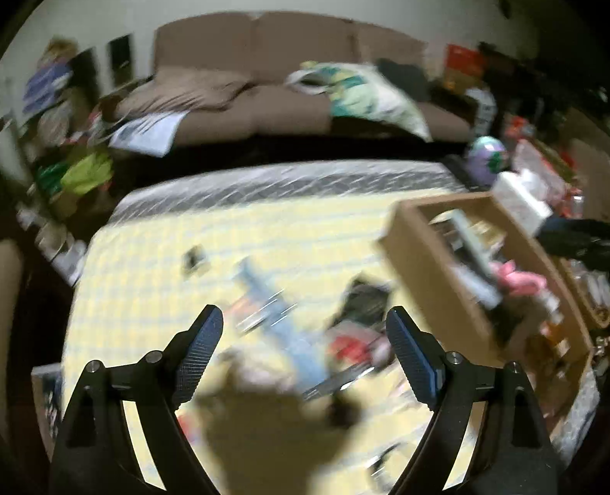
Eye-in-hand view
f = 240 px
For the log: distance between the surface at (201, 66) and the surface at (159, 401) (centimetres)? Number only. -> 147
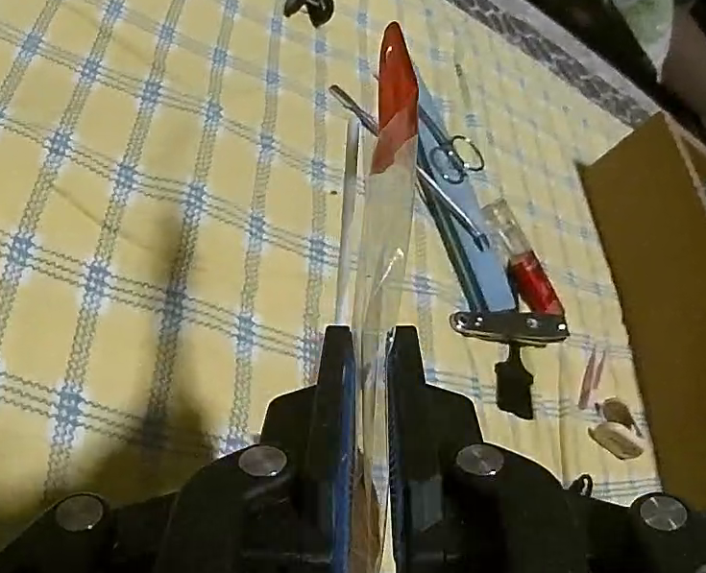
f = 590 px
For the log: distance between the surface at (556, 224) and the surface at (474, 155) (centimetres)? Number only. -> 8
